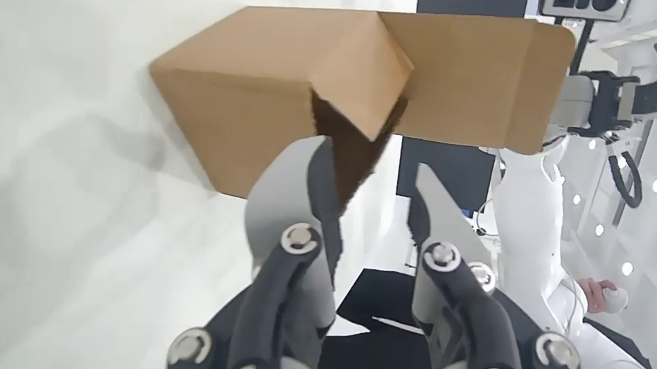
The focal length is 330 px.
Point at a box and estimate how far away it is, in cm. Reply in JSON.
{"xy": [265, 79], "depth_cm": 12.7}
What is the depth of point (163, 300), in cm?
17.3
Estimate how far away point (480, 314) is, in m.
0.069
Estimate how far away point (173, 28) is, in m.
0.153
